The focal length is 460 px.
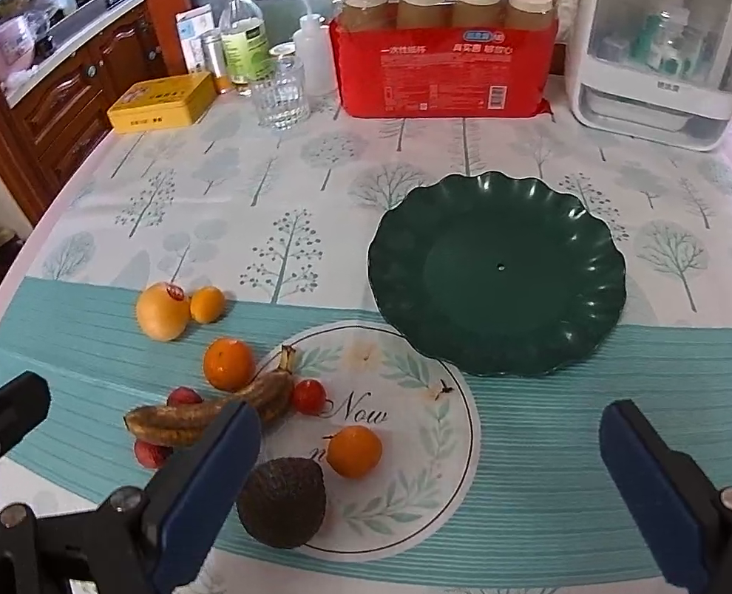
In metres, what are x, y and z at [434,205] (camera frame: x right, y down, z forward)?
(0.070, -0.096, 0.460)

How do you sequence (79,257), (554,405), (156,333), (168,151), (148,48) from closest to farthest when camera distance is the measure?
(554,405)
(156,333)
(79,257)
(168,151)
(148,48)

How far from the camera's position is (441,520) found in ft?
0.977

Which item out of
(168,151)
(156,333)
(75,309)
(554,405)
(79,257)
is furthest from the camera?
(168,151)

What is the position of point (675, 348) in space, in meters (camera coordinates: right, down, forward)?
(0.283, 0.051, 0.346)

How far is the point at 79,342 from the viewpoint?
429 mm

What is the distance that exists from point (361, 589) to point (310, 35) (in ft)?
2.223

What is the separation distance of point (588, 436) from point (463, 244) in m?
0.218

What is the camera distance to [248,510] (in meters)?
0.273

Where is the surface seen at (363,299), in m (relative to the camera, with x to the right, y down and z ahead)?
(-0.002, 0.002, 0.422)

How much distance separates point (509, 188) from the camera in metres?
0.461

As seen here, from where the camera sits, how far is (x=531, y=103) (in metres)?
0.553

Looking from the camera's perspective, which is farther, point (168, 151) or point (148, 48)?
point (148, 48)

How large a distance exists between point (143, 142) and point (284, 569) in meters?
0.658

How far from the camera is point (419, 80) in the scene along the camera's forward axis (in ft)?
1.759

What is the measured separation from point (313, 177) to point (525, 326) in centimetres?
31.1

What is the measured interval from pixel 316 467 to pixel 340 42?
0.480 meters

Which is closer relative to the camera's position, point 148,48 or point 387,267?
point 387,267

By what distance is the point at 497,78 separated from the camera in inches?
20.52

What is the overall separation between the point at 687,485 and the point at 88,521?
120 millimetres

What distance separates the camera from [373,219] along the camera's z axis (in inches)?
19.00

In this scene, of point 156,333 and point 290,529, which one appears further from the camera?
point 156,333

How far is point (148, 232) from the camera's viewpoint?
20.29 inches
